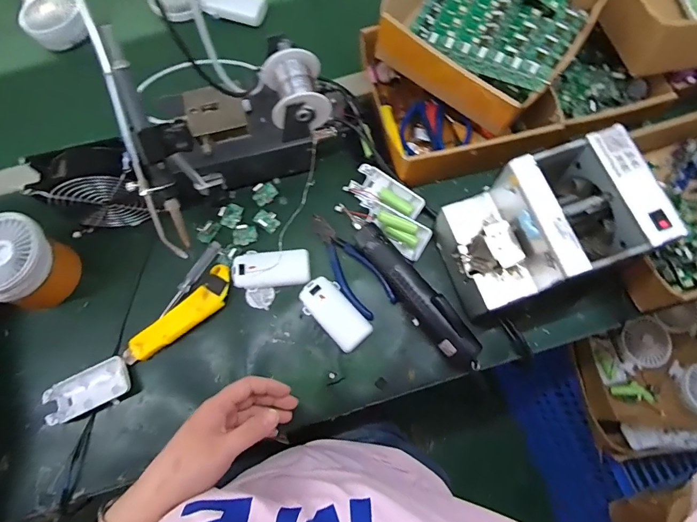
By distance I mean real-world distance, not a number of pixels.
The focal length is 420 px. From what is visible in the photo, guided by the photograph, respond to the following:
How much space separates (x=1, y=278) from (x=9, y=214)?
7.3 cm

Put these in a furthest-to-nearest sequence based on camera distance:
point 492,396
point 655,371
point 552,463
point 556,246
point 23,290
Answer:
point 492,396, point 552,463, point 655,371, point 23,290, point 556,246

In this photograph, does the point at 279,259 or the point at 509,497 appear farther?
the point at 509,497

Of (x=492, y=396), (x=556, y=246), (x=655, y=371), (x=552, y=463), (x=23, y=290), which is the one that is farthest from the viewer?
(x=492, y=396)

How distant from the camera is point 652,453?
0.719 m

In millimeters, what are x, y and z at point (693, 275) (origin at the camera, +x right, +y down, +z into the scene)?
(398, 16, 479)

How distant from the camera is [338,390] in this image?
1.565 feet

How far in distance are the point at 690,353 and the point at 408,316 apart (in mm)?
584

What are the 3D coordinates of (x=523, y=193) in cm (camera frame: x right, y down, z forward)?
(16.7, -6.5, 39.7)

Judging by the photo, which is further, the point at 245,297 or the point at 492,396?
the point at 492,396

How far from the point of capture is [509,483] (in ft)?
3.411

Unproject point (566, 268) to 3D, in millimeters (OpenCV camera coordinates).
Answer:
(196, 6, 373)

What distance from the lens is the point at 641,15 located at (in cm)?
45.4

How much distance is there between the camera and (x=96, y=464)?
46.6 centimetres

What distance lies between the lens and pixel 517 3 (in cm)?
50.8

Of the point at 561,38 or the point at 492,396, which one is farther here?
the point at 492,396

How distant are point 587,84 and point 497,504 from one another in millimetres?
981

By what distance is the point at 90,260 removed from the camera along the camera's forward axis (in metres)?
0.549

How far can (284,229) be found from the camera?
524mm

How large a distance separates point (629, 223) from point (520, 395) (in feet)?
2.520

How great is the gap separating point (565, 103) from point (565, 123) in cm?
5.3

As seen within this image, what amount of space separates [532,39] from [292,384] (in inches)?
19.50

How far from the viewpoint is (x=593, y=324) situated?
1.610 feet
